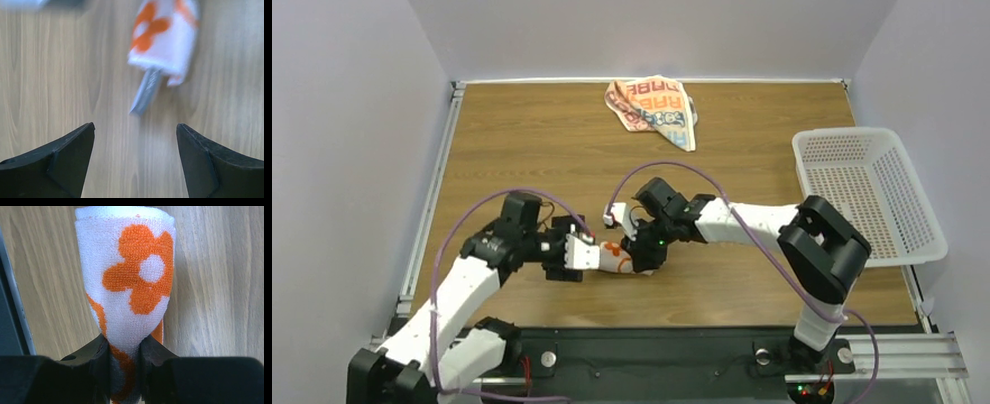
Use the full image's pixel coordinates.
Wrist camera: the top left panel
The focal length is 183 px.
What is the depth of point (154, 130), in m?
0.237
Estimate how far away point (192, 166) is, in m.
0.114
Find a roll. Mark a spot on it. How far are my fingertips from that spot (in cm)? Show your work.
Where the fingertips would meet: pixel (135, 126), depth ~ 14.9 cm
Roll: pixel (164, 34), depth ~ 16.4 cm
Ahead = object depth - fingertip depth = 16.4 - 14.9 = 1.5 cm
Right of the fingertips ~ 2.6 cm
Down from the fingertips ~ -8.1 cm
Straight-line distance = sqrt(ahead**2 + right**2 + down**2) = sqrt(1.5**2 + 2.6**2 + (-8.1)**2) = 8.6 cm
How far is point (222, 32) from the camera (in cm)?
20.4
